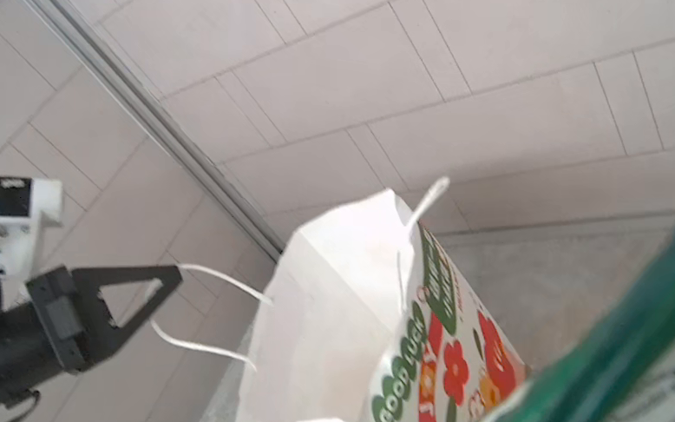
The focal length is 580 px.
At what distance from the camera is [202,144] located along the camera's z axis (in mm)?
959

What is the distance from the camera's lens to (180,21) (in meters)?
0.773

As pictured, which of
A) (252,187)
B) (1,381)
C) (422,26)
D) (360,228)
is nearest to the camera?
(1,381)

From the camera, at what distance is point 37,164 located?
33.21 inches

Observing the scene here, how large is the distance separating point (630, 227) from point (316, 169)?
0.437 m

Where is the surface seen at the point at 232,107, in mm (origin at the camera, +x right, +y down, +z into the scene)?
(-150, -137, 855)

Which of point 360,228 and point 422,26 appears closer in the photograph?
point 360,228

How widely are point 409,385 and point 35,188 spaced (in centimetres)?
31.1

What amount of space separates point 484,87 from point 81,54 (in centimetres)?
60.9

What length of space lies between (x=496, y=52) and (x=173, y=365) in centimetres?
68.3

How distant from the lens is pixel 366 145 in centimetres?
78.4

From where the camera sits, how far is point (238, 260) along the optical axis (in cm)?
105.6

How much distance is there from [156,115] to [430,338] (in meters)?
0.674

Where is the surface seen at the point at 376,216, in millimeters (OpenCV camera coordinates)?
(33, 6, 489)

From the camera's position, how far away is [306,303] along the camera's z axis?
1.702ft

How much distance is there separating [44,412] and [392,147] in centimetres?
58.2

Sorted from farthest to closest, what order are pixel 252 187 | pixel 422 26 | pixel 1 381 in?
1. pixel 252 187
2. pixel 422 26
3. pixel 1 381

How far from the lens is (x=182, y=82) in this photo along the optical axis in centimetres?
86.2

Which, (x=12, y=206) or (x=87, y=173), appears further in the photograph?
(x=87, y=173)

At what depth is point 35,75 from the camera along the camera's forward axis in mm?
850

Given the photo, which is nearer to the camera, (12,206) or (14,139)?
(12,206)

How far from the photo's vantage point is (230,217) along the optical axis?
1.052 metres

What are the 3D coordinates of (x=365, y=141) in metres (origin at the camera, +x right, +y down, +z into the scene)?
(0.038, -0.084, 0.778)
